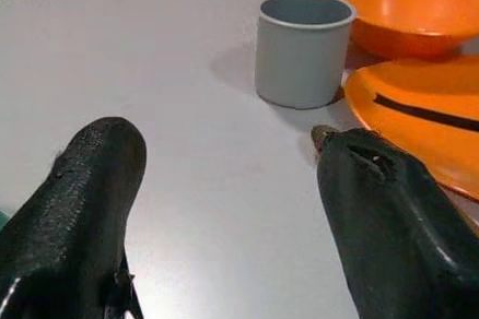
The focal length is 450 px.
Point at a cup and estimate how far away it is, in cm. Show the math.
Location: (303, 27)
Endpoints: (257, 43), (344, 56)
Size in the image = √((344 − 257)² + (56 − 43)²) = 88 px
Real size ≈ 7.3 cm
Depth = focal length × real size ÷ size in the image = 450 × 7.3 ÷ 88 = 37.3 cm
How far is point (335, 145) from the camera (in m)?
0.09
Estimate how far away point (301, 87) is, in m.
0.38
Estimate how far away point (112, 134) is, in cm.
8.7
